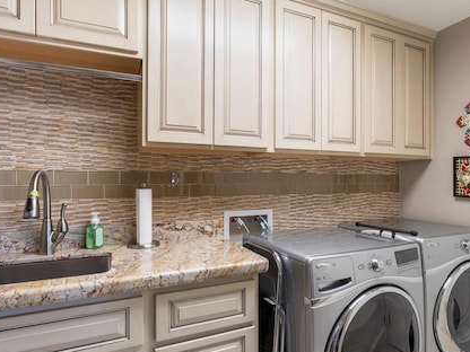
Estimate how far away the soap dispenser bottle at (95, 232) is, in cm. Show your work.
Endpoints: (94, 212), (94, 249)
Physical span ≈ 18.9 cm
Span in pixels = 249 − 212 = 37 px
Focal length ≈ 320 px
Distance = focal length × physical span ÷ span in pixels = 320 × 18.9 ÷ 37 = 163.5 cm
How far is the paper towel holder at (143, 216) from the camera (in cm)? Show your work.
Endpoints: (145, 183), (136, 248)
Physical span ≈ 33.9 cm
Span in pixels = √((145 − 136)² + (248 − 183)²) = 66 px
Distance = focal length × physical span ÷ span in pixels = 320 × 33.9 ÷ 66 = 164.4 cm
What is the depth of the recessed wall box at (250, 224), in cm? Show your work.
Endpoints: (222, 226), (273, 224)
Physical span ≈ 32.7 cm
Span in pixels = √((273 − 222)² + (226 − 224)²) = 51 px
Distance = focal length × physical span ÷ span in pixels = 320 × 32.7 ÷ 51 = 205.2 cm
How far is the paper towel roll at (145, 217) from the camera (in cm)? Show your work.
Endpoints: (144, 187), (144, 247)
Physical span ≈ 30.5 cm
Span in pixels = 247 − 187 = 60 px
Distance = focal length × physical span ÷ span in pixels = 320 × 30.5 ÷ 60 = 162.7 cm
